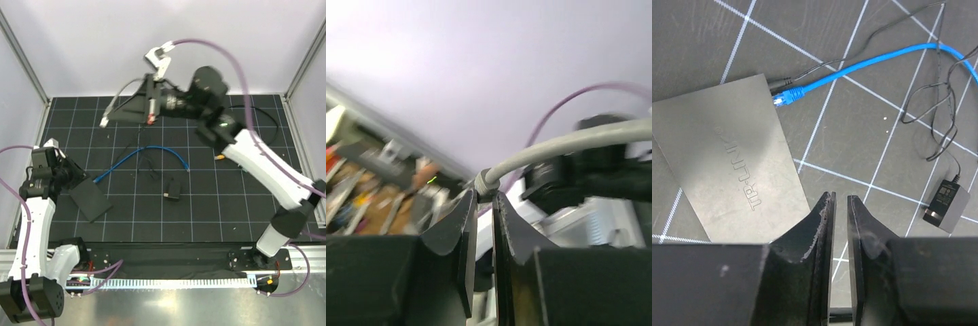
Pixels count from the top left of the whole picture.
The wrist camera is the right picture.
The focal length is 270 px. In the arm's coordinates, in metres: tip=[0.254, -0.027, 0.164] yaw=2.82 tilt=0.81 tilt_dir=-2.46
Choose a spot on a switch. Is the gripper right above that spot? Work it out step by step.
Switch: at (724, 150)
Spot straight below the gripper: (775, 158)
Offset right in the image ≈ -0.045 m
Offset up in the image ≈ 0.011 m
Image right, in the arm's axes = (cos(yaw), sin(yaw)) = (cos(2.82), sin(2.82)) = (-0.949, 0.316)
Image up, in the arm's axes = (-sin(yaw), cos(yaw)) = (-0.316, -0.949)
Move = offset right × image right + offset up × image up = -0.045 × (-0.949, 0.316) + 0.011 × (-0.316, -0.949) = (0.039, -0.025) m
Target = tip + move = (0.254, -0.027) + (0.039, -0.025) = (0.293, -0.052) m
Distance to move = √(0.039² + (-0.025)²) = 0.046 m
Lined up (within 0.02 m)? 0.046 ≥ 0.02, so no
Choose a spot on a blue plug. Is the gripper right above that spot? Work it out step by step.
Blue plug: at (788, 95)
Spot straight below the gripper: (775, 158)
Offset right in the image ≈ 0.018 m
Offset up in the image ≈ 0.060 m
Image right, in the arm's axes = (cos(yaw), sin(yaw)) = (cos(2.82), sin(2.82)) = (-0.949, 0.316)
Image up, in the arm's axes = (-sin(yaw), cos(yaw)) = (-0.316, -0.949)
Move = offset right × image right + offset up × image up = 0.018 × (-0.949, 0.316) + 0.060 × (-0.316, -0.949) = (-0.036, -0.051) m
Target = tip + move = (0.254, -0.027) + (-0.036, -0.051) = (0.218, -0.078) m
Distance to move = √((-0.036)² + (-0.051)²) = 0.062 m
Lined up (within 0.02 m)? 0.062 ≥ 0.02, so no
